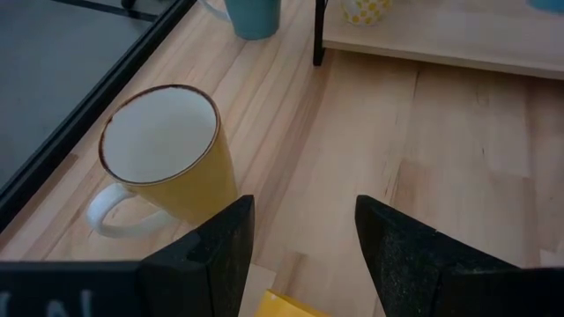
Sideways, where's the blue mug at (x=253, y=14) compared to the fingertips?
0.055 m left
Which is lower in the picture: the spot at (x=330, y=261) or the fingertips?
the spot at (x=330, y=261)
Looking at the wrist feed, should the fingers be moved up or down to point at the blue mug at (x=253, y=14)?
up
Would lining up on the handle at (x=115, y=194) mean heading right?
no
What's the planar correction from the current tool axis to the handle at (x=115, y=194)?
0.137 m left and 0.040 m down
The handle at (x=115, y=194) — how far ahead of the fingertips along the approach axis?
about 0.093 m
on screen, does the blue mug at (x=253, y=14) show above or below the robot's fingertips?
above
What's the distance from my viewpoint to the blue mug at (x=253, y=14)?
about 0.406 m
